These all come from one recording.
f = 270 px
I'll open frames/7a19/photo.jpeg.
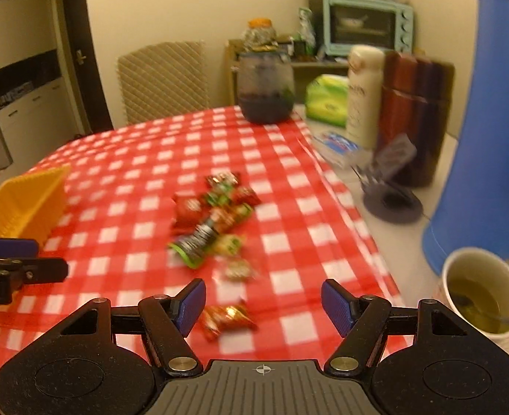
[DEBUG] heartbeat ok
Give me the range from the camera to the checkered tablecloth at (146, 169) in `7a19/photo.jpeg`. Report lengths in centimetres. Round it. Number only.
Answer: 48
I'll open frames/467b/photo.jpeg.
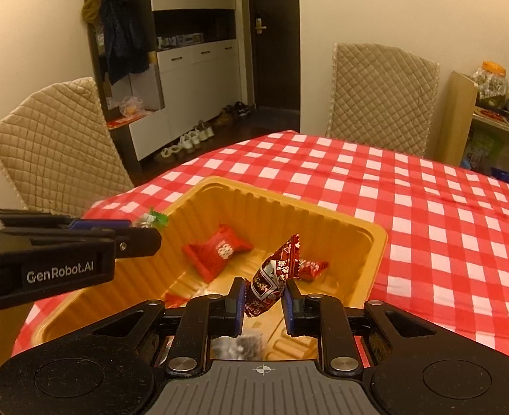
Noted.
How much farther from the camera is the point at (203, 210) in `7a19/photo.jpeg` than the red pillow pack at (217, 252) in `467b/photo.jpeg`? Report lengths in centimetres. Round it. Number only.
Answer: 5
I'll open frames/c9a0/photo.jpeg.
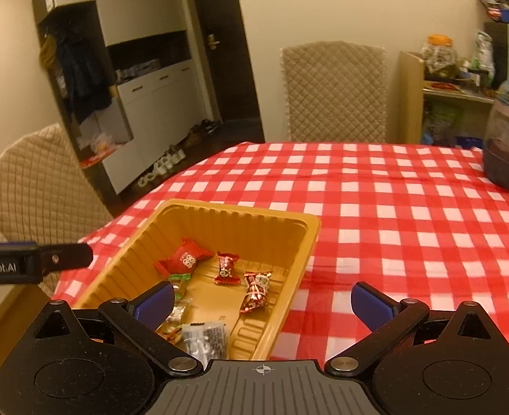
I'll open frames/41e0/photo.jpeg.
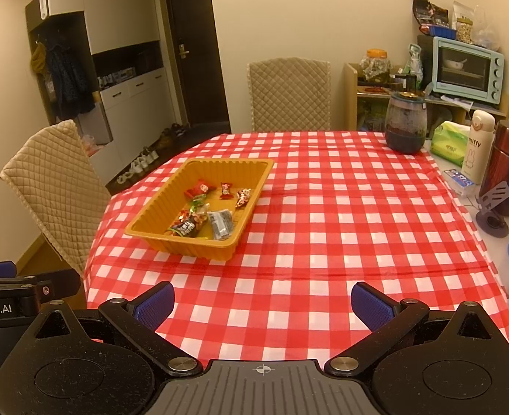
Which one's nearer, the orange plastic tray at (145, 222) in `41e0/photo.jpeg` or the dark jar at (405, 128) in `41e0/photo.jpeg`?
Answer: orange plastic tray
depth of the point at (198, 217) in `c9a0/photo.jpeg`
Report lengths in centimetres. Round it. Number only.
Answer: 35
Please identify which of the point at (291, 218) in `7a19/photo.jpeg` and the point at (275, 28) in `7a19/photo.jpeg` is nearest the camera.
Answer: point at (291, 218) in `7a19/photo.jpeg`
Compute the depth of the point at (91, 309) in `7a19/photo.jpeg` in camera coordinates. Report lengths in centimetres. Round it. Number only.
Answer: 8
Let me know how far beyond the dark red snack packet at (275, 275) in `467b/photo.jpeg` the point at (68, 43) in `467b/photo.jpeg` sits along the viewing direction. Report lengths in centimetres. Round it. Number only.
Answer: 128
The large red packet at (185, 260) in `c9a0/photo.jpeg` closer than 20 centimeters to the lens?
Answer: No.
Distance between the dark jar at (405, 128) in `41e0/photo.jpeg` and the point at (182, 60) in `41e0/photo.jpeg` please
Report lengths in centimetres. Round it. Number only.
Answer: 318
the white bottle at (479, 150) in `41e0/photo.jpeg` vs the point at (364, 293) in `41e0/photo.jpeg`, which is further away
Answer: white bottle at (479, 150) in `41e0/photo.jpeg`
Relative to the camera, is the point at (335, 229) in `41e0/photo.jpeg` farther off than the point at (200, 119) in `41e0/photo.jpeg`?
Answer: No.
